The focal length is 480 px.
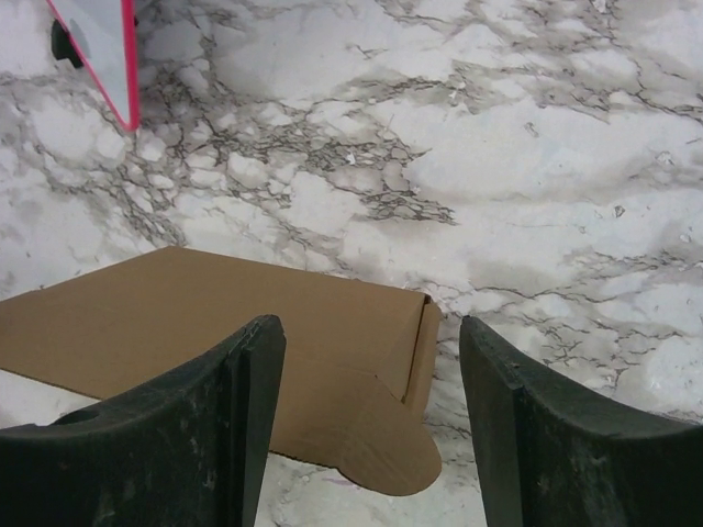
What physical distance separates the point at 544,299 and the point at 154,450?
26.8 centimetres

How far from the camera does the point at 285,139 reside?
368 mm

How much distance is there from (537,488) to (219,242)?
32.8 centimetres

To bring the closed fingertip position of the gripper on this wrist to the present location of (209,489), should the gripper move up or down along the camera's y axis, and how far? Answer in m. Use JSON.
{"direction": "down", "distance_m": 0.022}

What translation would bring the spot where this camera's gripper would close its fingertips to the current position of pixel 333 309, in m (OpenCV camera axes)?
(-0.015, 0.004, 0.100)

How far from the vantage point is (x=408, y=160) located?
1.105ft

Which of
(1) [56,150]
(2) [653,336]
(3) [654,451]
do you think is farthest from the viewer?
(1) [56,150]

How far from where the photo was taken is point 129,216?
1.297 ft

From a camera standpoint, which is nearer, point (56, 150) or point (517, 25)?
point (517, 25)

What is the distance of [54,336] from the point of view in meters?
0.208

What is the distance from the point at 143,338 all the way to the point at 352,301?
10.4 centimetres

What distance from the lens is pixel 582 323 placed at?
0.283 meters

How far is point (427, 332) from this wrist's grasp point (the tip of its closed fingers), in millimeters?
131

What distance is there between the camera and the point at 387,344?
21.8 centimetres

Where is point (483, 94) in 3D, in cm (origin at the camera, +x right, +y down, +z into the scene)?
(9.4, -11.9, 33.0)

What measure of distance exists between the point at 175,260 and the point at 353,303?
0.412 feet

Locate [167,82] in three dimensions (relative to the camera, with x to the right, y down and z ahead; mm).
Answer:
(-154, -152, 412)

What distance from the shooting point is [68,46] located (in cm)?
41.8

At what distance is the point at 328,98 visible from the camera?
36.5cm

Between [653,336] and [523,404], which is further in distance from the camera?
[653,336]

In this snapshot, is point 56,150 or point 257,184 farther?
point 56,150

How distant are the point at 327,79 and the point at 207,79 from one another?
106 mm

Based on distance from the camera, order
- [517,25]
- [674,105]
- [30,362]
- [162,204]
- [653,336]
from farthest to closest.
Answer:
1. [162,204]
2. [517,25]
3. [674,105]
4. [653,336]
5. [30,362]

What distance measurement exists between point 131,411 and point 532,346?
0.850ft

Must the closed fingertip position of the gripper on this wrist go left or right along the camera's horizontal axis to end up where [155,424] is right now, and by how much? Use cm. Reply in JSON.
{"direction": "left", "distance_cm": 3.5}

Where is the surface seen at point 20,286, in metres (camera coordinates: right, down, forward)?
(-0.274, 0.019, 0.413)

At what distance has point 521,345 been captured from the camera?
11.45 inches
